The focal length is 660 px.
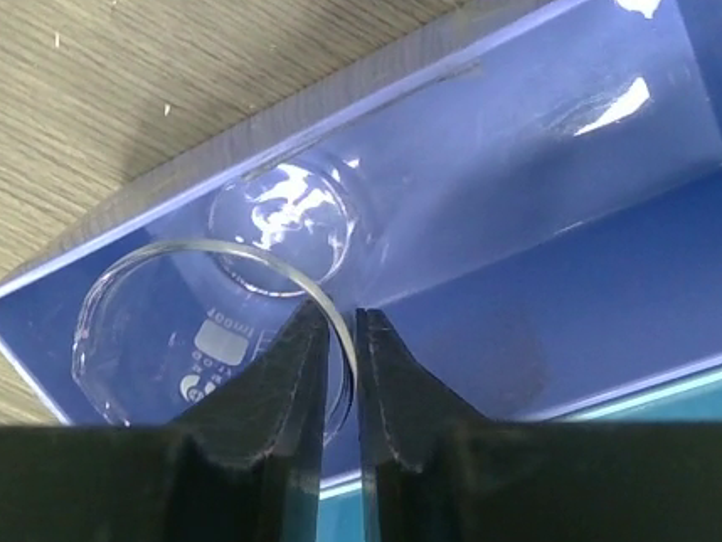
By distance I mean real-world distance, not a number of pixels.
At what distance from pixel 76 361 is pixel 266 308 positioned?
6.5cm

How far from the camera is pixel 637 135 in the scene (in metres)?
0.17

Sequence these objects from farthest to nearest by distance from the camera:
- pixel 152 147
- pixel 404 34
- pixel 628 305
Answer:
pixel 152 147, pixel 404 34, pixel 628 305

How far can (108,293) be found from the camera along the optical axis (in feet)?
0.53

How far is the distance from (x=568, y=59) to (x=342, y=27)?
59 millimetres

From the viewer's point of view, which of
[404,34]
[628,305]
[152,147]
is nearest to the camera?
[628,305]

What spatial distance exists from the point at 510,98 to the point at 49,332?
0.13 metres

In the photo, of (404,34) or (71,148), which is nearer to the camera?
(404,34)

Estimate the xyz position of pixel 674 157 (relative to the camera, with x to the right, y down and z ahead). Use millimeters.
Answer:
(84, -31, 176)

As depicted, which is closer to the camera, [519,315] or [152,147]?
[519,315]

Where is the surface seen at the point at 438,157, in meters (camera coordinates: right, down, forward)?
(0.022, -0.032, 0.183)

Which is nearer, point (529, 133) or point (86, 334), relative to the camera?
point (86, 334)

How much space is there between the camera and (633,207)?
182 mm

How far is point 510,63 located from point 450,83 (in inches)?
0.64

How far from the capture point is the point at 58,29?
17.6 centimetres

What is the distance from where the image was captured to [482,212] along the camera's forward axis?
189 mm

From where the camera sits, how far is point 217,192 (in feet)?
0.63

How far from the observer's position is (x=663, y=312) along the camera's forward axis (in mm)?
138

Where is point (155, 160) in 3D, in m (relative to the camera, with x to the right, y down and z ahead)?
(-0.061, -0.033, 0.194)

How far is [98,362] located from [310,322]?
61mm

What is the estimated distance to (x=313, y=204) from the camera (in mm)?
190

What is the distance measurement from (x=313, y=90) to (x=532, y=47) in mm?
57

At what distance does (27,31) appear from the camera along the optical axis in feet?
0.58
